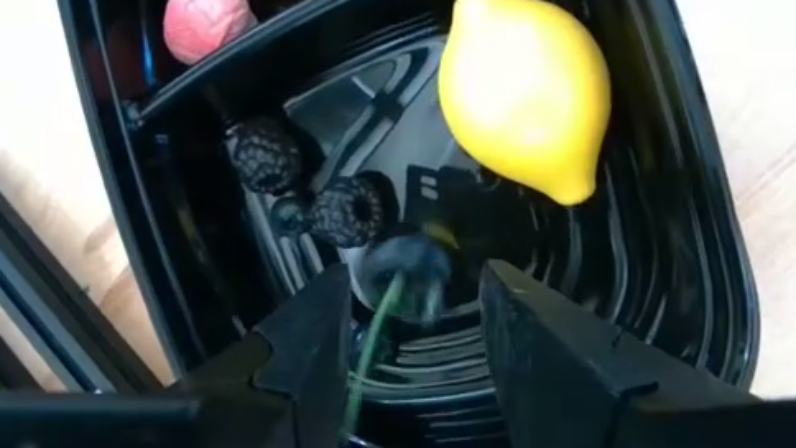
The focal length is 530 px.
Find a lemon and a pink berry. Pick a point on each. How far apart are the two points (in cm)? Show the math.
Lemon: at (527, 89), depth ≈ 13.7 cm
Pink berry: at (206, 15), depth ≈ 17.4 cm
Difference in the image plane ≈ 9.8 cm
Depth difference = 17.4 − 13.7 = 3.7 cm
Distance = √(difference in the image plane² + depth difference²) = √(9.8² + 3.7²) = 10.5 cm
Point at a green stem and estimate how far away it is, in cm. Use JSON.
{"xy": [375, 328], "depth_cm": 18.1}
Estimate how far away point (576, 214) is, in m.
0.166
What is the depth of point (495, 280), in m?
0.096
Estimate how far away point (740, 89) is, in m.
0.155
